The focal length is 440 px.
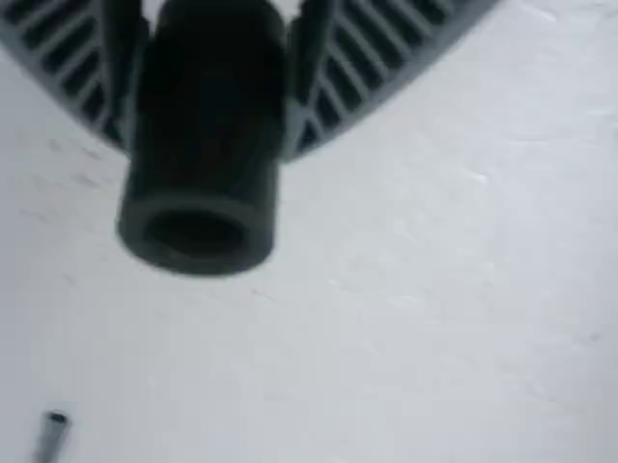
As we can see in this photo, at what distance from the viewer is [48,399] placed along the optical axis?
0.236 m

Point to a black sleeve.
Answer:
(199, 182)
